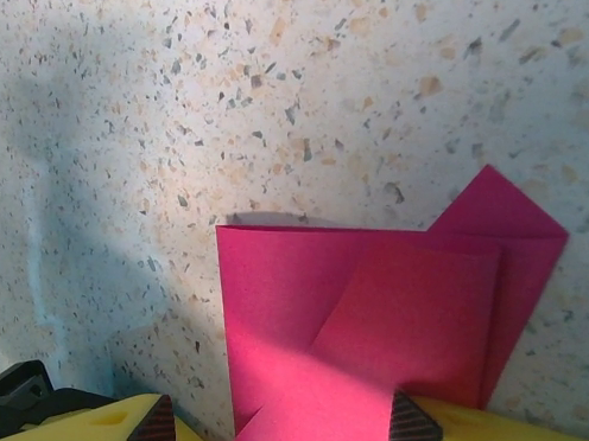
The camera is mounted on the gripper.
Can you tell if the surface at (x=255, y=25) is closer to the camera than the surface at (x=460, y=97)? no
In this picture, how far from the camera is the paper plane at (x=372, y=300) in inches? 3.6in
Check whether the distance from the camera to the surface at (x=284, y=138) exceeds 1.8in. yes
